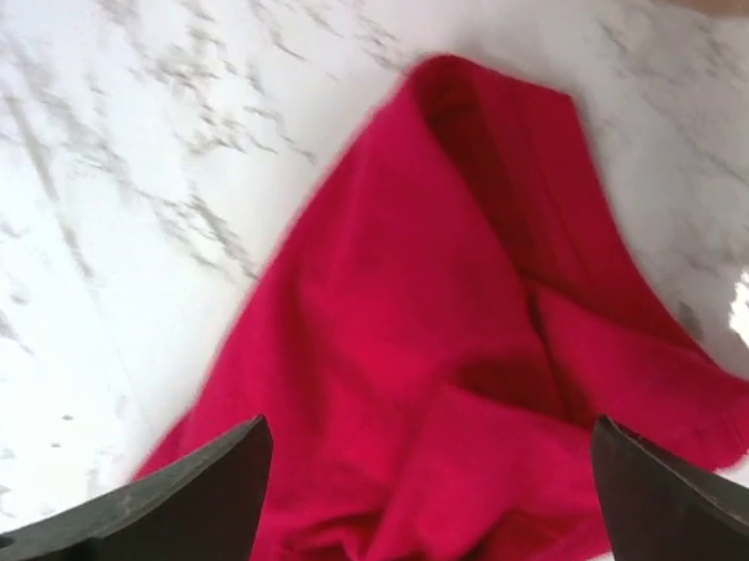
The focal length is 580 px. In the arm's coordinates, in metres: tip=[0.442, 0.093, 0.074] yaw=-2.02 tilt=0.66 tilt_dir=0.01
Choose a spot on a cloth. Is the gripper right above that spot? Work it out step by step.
Cloth: pixel (440, 331)
Going straight down, the gripper lands at: (473, 381)
Gap right in the image ≈ -0.011 m
Gap up in the image ≈ 0.016 m
Image right, in the arm's axes = (cos(yaw), sin(yaw)) = (cos(-2.02), sin(-2.02)) = (-0.434, -0.901)
Image up, in the arm's axes = (-sin(yaw), cos(yaw)) = (0.901, -0.434)
Move = gap right · image right + gap up · image up = -0.011 · (-0.434, -0.901) + 0.016 · (0.901, -0.434) = (0.019, 0.003) m
New position = tip + move = (0.442, 0.093) + (0.019, 0.003) = (0.461, 0.096) m
Distance to move = √(0.019² + 0.003²) = 0.019 m
Lined up (within 0.02 m)? 0.019 < 0.02, so yes
